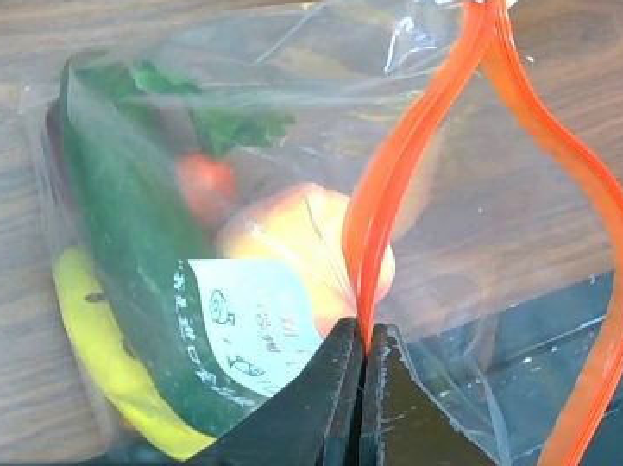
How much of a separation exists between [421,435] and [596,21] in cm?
45.5

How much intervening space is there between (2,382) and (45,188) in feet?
0.32

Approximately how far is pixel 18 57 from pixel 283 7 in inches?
5.51

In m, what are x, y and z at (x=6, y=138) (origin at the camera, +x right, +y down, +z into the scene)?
(-0.148, -0.046, 0.351)

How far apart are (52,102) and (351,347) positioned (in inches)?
11.09

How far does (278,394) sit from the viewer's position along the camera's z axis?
0.10 meters

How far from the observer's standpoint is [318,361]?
11.9 cm

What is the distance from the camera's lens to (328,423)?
91mm

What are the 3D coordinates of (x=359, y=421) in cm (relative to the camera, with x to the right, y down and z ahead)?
(0.7, 2.7, 9.6)

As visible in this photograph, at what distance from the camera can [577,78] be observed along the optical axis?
17.94 inches

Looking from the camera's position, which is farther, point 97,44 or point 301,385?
point 97,44

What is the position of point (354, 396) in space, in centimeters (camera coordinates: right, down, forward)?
(0.7, 2.5, 10.5)

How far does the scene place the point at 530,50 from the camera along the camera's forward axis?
443 millimetres

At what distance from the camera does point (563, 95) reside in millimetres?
452

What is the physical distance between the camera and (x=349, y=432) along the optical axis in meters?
0.09

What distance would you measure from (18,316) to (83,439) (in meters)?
0.07

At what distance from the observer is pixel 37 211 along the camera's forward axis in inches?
14.04

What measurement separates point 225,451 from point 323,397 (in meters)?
0.02

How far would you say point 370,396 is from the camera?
103 mm
